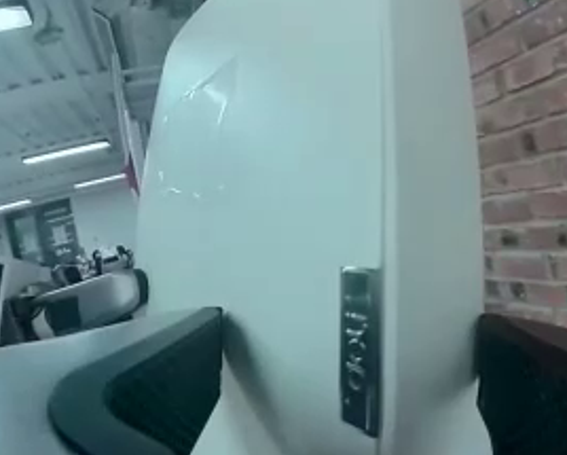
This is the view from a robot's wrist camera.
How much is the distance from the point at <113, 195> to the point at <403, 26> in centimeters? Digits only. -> 445.2
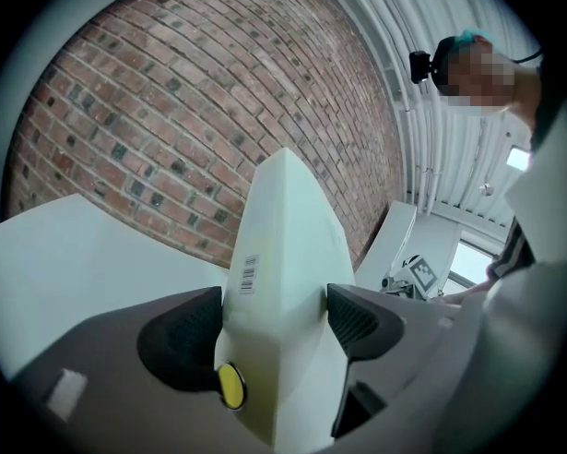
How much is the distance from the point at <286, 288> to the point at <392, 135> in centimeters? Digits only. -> 165.1
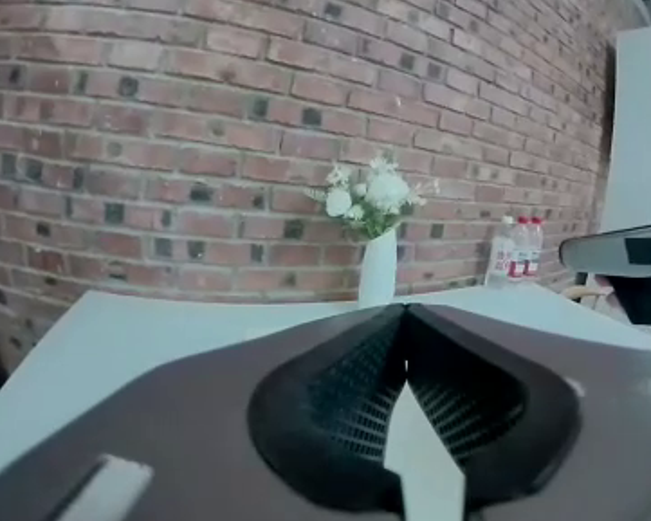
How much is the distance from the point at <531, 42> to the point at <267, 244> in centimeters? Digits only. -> 99.9
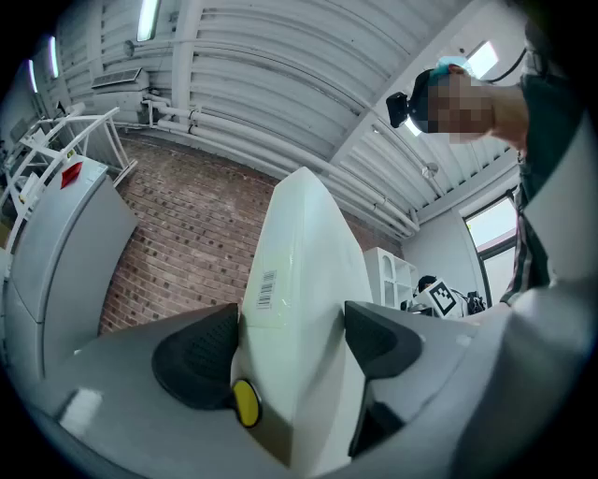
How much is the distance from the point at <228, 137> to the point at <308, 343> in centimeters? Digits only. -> 168.1
